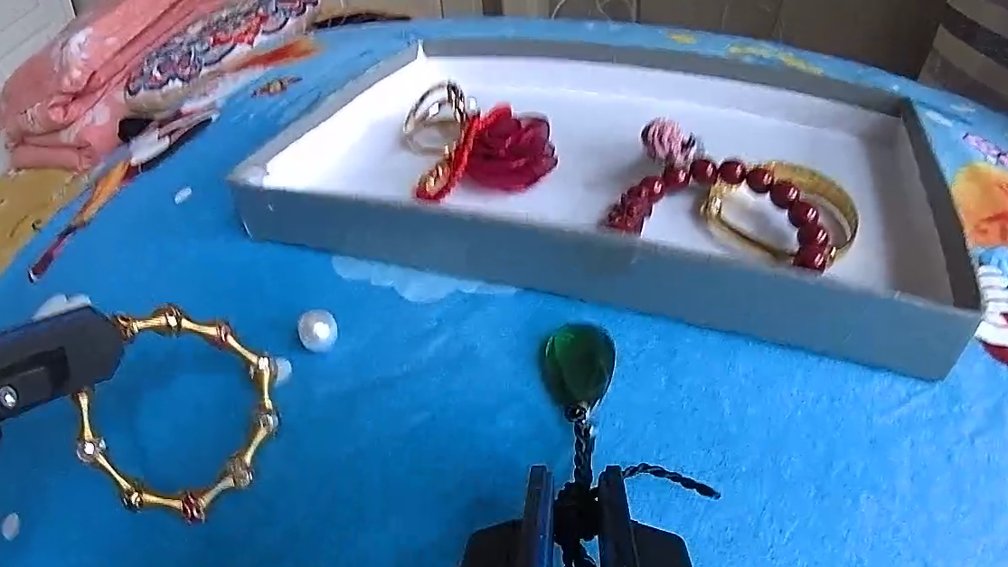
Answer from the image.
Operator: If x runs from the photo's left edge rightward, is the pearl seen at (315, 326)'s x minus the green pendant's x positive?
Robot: No.
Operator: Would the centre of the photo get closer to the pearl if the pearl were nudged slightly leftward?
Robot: No.
